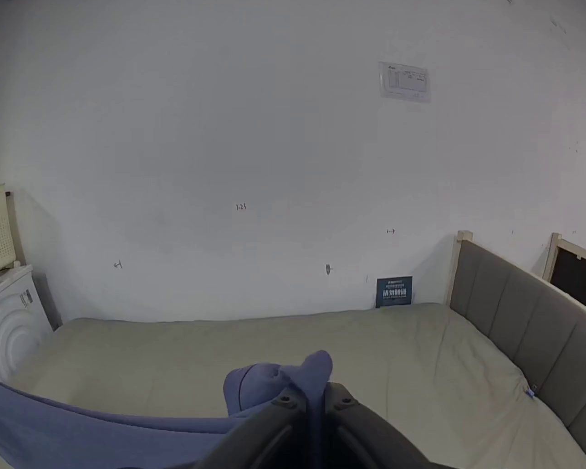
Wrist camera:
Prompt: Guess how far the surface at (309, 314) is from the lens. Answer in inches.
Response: Approximately 41.7 inches.

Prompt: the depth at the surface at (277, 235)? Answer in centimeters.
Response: It's about 104.3 centimeters away.

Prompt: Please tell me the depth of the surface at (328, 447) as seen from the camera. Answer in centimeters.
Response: The depth is 7.0 centimeters.

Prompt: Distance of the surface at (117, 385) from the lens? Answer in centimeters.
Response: Around 64.2 centimeters.

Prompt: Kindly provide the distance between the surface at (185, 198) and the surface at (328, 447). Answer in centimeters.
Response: They're about 106.2 centimeters apart.

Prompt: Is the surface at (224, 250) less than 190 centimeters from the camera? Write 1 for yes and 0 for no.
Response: 1

